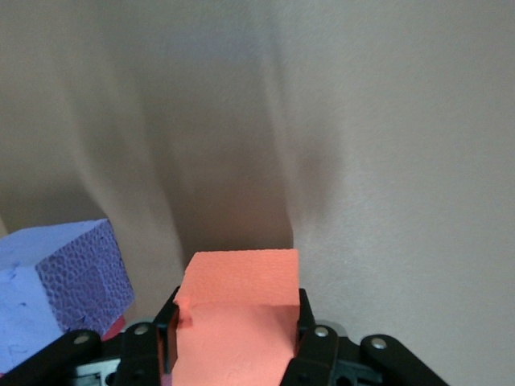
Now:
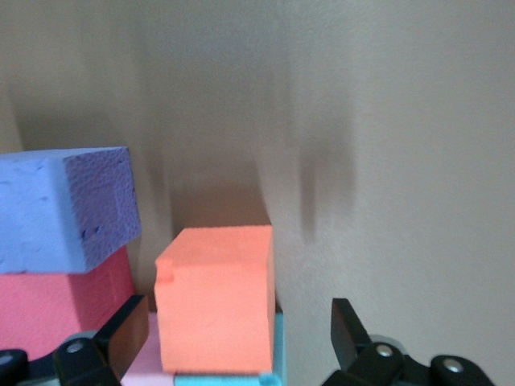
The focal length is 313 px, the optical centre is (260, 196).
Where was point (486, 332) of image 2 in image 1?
[499, 371]
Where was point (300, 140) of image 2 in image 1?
[282, 198]
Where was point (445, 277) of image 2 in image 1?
[449, 319]
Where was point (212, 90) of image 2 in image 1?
[185, 157]
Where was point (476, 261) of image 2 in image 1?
[482, 303]
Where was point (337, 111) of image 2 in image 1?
[317, 166]
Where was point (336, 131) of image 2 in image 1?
[319, 186]
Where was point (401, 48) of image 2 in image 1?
[379, 95]
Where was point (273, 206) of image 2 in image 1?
hidden
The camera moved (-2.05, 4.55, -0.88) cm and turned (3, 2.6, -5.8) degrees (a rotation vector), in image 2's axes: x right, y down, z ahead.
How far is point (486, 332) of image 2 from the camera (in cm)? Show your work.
Match in image 1: (499, 371)
Lens distortion: small
Without the rotation = (499, 371) rotated by (-3, -2.6, 5.8) degrees = (465, 410)
Parallax in y = 410 - 332 = 78 px
Pixels from centre = 410 - 196 = 214 px
Depth = (focal length * move down - pixels from centre * move ahead) / parallax = (313 * 4.55 - 214 * (-0.88)) / 78 = (1424.15 - (-188.32)) / 78 = 1612.47 / 78 = 20.7 cm
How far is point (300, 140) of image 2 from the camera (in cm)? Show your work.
Match in image 1: (282, 198)
Lens distortion: small
Without the rotation = (282, 198) rotated by (-3, -2.6, 5.8) degrees = (267, 216)
Parallax in y = 216 - 140 = 76 px
Pixels from centre = 216 - 196 = 20 px
Depth = (focal length * move down - pixels from centre * move ahead) / parallax = (313 * 4.55 - 20 * (-0.88)) / 76 = (1424.15 - (-17.6)) / 76 = 1441.75 / 76 = 19.0 cm
